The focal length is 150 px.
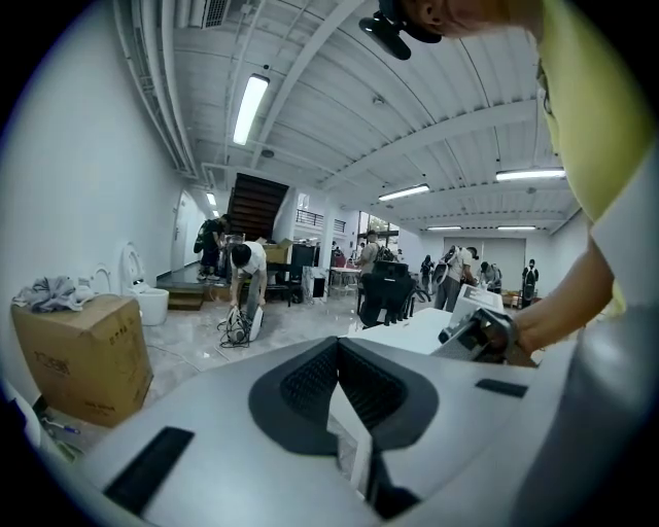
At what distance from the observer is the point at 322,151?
2.36 m

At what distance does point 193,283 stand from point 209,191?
8.578ft

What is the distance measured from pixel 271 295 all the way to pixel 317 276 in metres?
1.10

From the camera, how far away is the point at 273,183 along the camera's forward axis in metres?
3.47

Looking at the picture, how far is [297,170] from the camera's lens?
9.922 ft

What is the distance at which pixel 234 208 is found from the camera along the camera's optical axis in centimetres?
356.7

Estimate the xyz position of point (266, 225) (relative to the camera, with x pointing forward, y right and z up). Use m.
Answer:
(4.332, -1.934, 1.075)

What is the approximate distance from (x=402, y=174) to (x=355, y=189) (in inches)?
48.83

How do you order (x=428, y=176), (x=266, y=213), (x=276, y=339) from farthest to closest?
1. (x=266, y=213)
2. (x=428, y=176)
3. (x=276, y=339)

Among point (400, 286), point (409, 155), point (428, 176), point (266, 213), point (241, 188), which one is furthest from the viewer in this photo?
point (266, 213)

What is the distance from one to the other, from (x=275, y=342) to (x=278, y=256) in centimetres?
193.6

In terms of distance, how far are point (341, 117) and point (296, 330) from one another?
2.89 m

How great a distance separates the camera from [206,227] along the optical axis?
2.64 metres

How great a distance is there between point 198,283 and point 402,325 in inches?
132.94

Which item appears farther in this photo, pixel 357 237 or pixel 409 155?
pixel 357 237

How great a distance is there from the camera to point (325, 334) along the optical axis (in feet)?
6.53

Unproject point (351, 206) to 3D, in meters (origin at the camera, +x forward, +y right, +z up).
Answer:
(4.044, 0.533, 1.511)

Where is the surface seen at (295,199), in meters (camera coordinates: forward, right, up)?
(3.503, -0.875, 1.505)

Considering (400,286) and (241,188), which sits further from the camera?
(241,188)

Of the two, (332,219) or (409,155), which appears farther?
(332,219)

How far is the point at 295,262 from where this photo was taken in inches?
142.13

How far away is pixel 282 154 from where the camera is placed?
8.097 feet

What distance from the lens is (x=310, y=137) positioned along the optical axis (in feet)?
6.58
